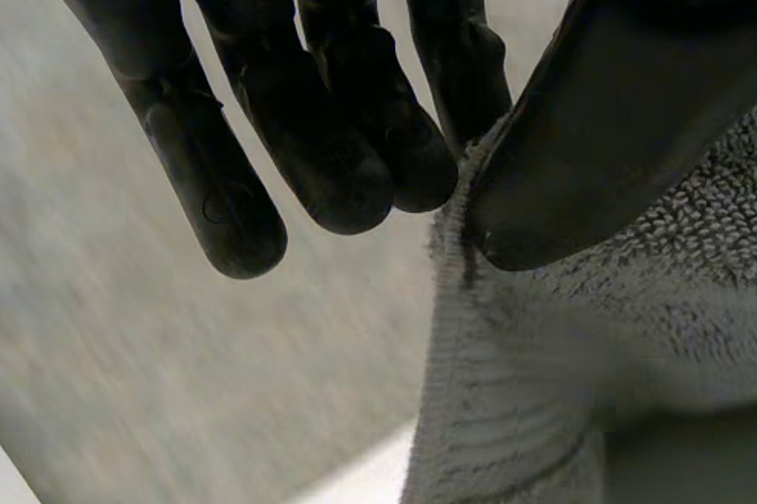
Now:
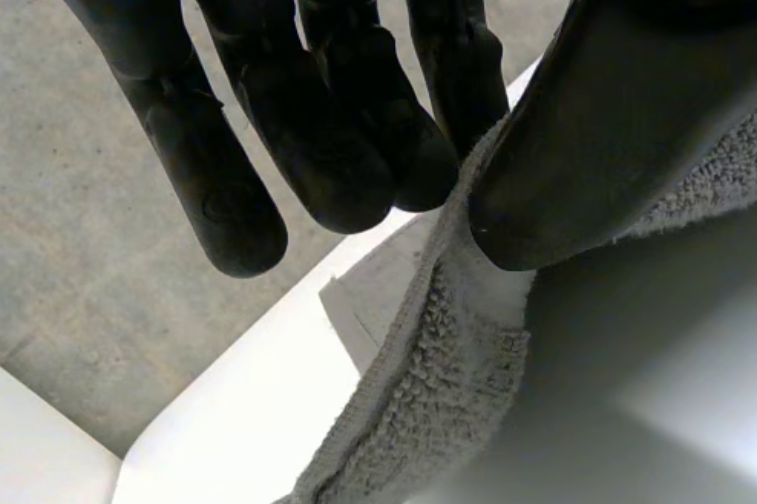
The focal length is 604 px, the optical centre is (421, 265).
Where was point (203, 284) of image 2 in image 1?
[251, 450]
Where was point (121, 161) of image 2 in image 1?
[205, 316]
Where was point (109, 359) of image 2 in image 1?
out of view
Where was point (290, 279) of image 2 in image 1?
[339, 460]
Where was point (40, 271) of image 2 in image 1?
[102, 408]
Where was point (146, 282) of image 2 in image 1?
[197, 437]
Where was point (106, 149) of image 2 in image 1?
[194, 302]
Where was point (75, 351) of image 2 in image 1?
[112, 494]
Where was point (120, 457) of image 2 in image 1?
out of view
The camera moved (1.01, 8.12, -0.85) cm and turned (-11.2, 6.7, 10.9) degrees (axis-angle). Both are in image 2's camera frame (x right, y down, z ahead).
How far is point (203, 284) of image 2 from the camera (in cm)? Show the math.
In image 1: (251, 450)
Lens distortion: small
Without the rotation = (251, 450) rotated by (11.2, -6.7, -10.9) degrees = (209, 366)
Disparity in y = 366 - 284 = 82 px
Pixels from centre = 366 - 265 = 101 px
Depth = (focal length * move down - pixels from centre * move ahead) / disparity = (604 * 8.12 - 101 * (-0.85)) / 82 = (4904.48 - (-85.85)) / 82 = 4990.33 / 82 = 60.9 cm
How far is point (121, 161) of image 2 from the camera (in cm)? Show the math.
In image 1: (205, 316)
Lens distortion: small
Without the rotation = (205, 316) rotated by (11.2, -6.7, -10.9) degrees = (126, 247)
Disparity in y = 247 - 161 = 86 px
Pixels from centre = 247 - 265 = -18 px
Depth = (focal length * move down - pixels from centre * move ahead) / disparity = (604 * 8.12 - (-18) * (-0.85)) / 86 = (4904.48 - 15.3) / 86 = 4889.18 / 86 = 56.9 cm
